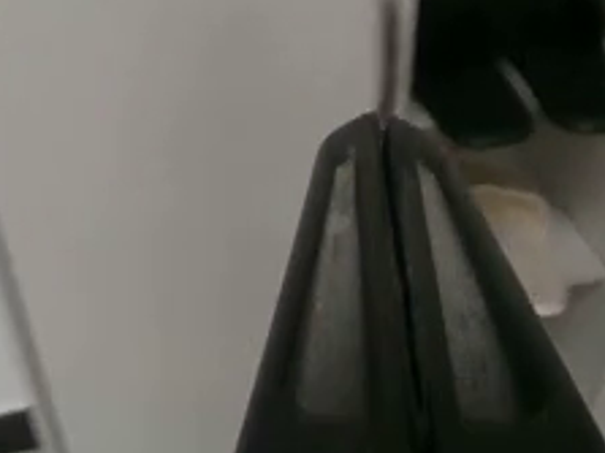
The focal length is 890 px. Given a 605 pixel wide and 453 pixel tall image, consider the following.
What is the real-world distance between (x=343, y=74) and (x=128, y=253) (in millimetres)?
137

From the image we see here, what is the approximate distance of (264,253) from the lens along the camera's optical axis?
1.552 feet

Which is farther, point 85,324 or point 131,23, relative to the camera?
point 85,324

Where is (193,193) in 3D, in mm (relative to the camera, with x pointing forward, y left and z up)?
(429, 53, 16)

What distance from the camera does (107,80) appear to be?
37.2 centimetres

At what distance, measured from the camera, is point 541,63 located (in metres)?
0.539

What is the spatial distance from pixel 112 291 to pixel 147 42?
0.463 feet

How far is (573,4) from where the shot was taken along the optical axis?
1.865 ft

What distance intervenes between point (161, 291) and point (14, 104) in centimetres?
13.9

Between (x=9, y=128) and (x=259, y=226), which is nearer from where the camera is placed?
(x=9, y=128)

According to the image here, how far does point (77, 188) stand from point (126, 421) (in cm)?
18.1

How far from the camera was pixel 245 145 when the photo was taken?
0.421 m

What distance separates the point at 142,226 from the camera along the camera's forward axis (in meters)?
0.430

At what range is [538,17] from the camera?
57.0cm

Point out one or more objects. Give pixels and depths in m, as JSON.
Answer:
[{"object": "black slippers", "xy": [533, 66], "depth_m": 0.541}]

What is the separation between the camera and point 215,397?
1.775 feet

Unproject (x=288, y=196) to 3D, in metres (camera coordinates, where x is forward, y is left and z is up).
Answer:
(0.451, 0.008, 0.016)

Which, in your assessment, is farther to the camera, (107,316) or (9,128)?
(107,316)
